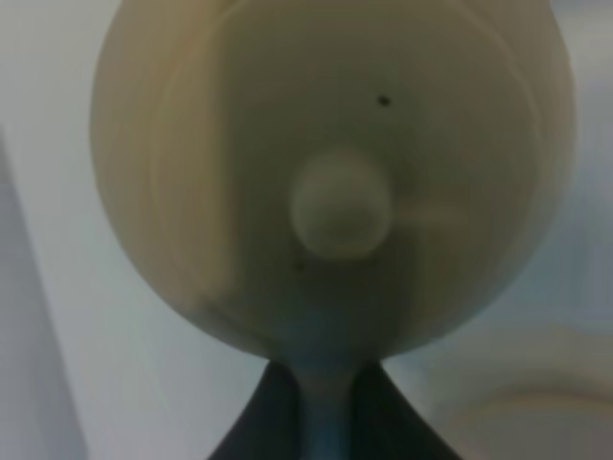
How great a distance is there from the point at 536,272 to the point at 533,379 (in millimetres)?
40

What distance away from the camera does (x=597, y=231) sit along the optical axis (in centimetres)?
16.5

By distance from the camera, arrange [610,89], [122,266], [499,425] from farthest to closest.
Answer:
[122,266] > [499,425] > [610,89]

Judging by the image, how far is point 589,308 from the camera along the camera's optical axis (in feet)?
0.573

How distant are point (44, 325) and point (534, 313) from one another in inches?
10.61

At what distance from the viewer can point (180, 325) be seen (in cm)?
28.7

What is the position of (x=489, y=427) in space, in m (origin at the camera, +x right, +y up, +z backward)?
(0.063, -0.069, -0.203)

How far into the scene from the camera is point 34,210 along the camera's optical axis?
0.308 m

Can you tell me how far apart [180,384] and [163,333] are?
0.099ft

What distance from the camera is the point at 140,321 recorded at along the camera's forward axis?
298mm

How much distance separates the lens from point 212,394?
294 mm

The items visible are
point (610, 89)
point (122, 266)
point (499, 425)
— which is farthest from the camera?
point (122, 266)

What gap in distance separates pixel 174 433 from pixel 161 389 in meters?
0.029

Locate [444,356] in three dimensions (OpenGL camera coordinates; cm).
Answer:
(5.0, -4.6, -21.1)

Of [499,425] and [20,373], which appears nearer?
[499,425]

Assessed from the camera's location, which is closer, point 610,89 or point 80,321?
point 610,89

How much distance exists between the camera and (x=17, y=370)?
36.0 cm

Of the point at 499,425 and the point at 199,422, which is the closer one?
the point at 499,425

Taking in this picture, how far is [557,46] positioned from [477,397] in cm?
12.2

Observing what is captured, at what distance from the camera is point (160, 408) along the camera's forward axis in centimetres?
31.9

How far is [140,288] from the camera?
0.288 metres

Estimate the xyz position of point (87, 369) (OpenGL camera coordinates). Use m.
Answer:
(-0.124, -0.080, -0.334)

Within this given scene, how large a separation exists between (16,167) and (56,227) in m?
0.037
